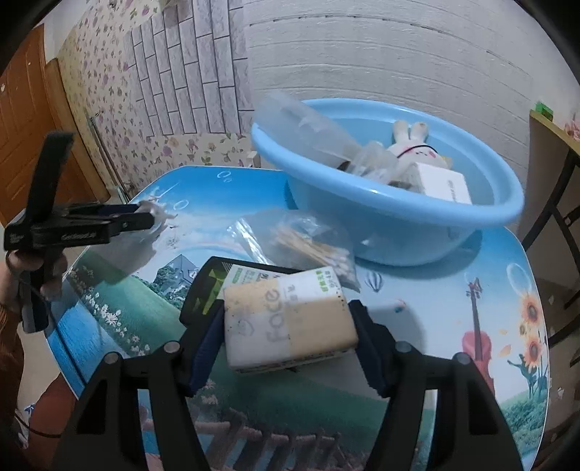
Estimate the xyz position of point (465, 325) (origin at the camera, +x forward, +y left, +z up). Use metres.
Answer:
(0.128, -0.143, -0.065)

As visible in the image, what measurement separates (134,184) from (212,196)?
139.1 centimetres

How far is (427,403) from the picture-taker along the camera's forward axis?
95 mm

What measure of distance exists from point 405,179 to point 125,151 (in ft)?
4.86

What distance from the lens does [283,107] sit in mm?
127

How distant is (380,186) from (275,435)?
0.15m

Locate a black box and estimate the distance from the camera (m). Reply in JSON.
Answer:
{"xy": [207, 286], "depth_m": 0.144}

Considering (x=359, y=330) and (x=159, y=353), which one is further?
(x=359, y=330)

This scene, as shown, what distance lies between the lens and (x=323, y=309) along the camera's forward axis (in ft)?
0.33

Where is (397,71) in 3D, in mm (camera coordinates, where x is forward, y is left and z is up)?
(400, -291, 459)

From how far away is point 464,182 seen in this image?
11.1 cm

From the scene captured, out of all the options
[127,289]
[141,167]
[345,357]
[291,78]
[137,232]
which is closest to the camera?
[345,357]

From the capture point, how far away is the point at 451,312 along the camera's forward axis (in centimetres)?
13.9

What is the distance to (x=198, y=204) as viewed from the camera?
25.9 centimetres

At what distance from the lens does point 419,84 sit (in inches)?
15.73

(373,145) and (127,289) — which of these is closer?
(373,145)

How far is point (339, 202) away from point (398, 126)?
20.2cm

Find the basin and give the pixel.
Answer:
(399, 217)

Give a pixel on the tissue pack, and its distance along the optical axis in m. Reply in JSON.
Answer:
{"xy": [286, 319], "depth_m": 0.101}

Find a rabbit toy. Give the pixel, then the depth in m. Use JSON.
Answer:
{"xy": [413, 149], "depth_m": 0.196}

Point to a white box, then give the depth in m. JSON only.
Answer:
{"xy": [442, 181], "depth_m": 0.109}

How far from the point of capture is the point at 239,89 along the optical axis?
59.2 centimetres
